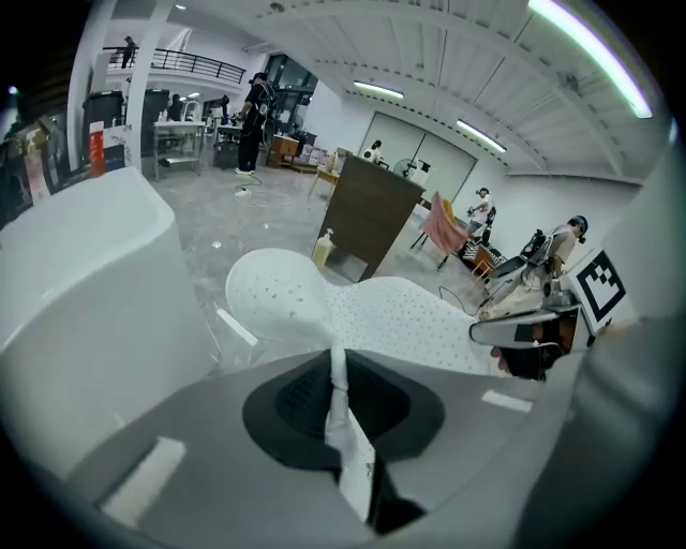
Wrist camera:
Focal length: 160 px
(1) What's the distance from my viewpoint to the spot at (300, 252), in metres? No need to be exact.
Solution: about 1.22m
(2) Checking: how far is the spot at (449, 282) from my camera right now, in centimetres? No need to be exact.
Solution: about 188cm
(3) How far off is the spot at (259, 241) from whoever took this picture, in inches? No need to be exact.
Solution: about 45in
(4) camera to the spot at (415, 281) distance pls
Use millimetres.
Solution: about 1537mm
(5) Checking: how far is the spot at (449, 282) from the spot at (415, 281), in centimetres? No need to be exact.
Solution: about 77cm
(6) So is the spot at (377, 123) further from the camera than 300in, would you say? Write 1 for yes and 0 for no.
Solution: 0
